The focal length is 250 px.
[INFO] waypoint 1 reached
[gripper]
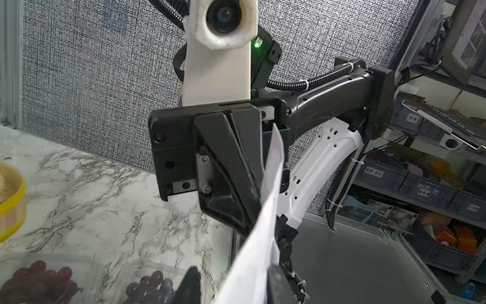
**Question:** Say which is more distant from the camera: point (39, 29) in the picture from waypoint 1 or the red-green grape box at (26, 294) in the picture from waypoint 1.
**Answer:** point (39, 29) in the picture from waypoint 1

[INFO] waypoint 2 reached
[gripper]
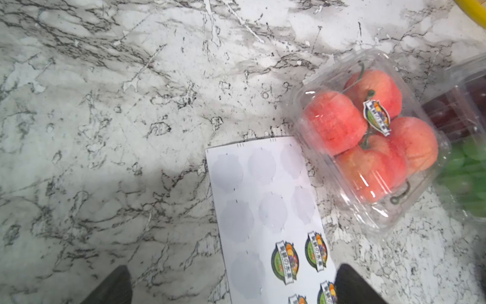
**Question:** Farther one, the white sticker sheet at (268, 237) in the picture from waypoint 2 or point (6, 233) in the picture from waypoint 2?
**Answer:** the white sticker sheet at (268, 237) in the picture from waypoint 2

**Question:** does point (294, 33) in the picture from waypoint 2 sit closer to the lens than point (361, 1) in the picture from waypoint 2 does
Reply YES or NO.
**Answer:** YES

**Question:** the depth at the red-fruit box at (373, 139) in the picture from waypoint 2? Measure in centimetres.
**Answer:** approximately 16.0 cm

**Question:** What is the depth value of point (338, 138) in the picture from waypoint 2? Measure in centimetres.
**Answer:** approximately 15.7 cm

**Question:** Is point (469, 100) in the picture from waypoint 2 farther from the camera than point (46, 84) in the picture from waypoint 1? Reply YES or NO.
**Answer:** NO

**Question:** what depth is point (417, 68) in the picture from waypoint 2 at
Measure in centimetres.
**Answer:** approximately 25.8 cm

